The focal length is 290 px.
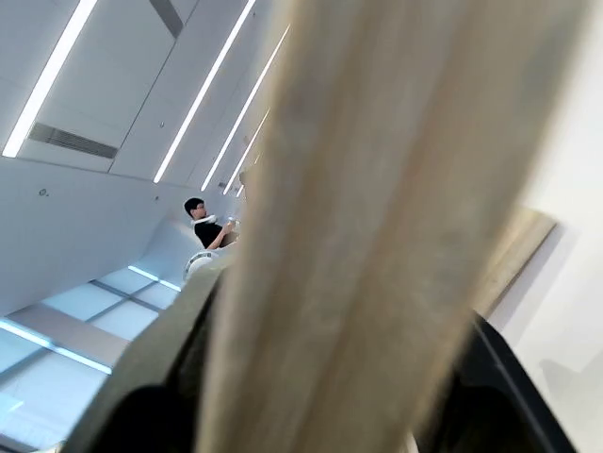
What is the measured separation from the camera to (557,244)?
0.580 feet

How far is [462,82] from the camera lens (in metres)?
0.064

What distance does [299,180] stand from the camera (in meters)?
0.065

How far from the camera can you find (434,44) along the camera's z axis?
6.3cm

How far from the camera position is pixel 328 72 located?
0.206ft

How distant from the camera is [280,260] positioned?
67 mm
